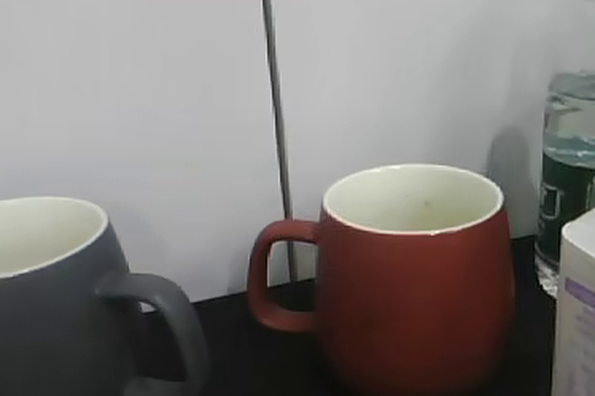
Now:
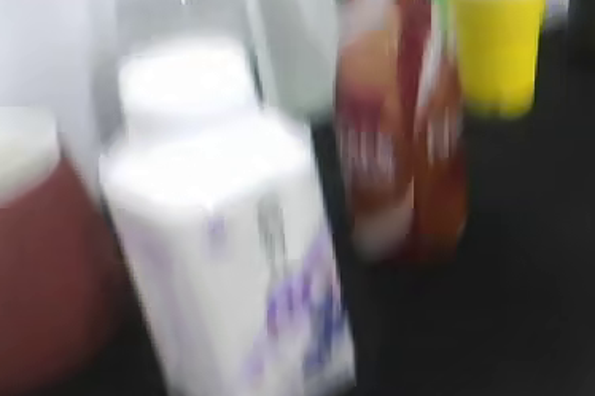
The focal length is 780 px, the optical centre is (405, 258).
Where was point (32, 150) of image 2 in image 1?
[468, 198]
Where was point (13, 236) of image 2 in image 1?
[459, 270]
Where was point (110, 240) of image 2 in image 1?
[511, 289]
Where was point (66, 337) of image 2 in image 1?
[466, 365]
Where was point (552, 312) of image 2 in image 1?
out of view
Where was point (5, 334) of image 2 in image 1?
[427, 350]
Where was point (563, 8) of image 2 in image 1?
out of view
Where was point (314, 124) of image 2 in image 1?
out of view
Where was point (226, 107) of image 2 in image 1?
out of view
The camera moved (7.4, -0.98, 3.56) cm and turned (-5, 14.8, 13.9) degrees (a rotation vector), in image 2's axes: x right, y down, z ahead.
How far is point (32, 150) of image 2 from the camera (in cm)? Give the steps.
In image 1: (468, 198)
Lens distortion: small
Without the rotation = (468, 198) rotated by (5, -14.8, -13.9) degrees = (241, 139)
Disparity in x = 241 - 32 = 209 px
Pixels from centre = 241 - 405 = -164 px
Depth = (focal length * move right - pixels from centre * move ahead) / disparity = (780 * 7.4 - (-164) * 3.56) / 209 = (5772 - (-583.84)) / 209 = 6355.84 / 209 = 30.4 cm
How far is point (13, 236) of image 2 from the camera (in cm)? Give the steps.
In image 1: (459, 270)
Lens distortion: small
Without the rotation = (459, 270) rotated by (5, -14.8, -13.9) degrees = (250, 213)
Disparity in x = 250 - 13 = 237 px
Pixels from centre = 250 - 405 = -155 px
Depth = (focal length * move right - pixels from centre * move ahead) / disparity = (780 * 7.4 - (-155) * 3.56) / 237 = (5772 - (-551.8)) / 237 = 6323.8 / 237 = 26.7 cm
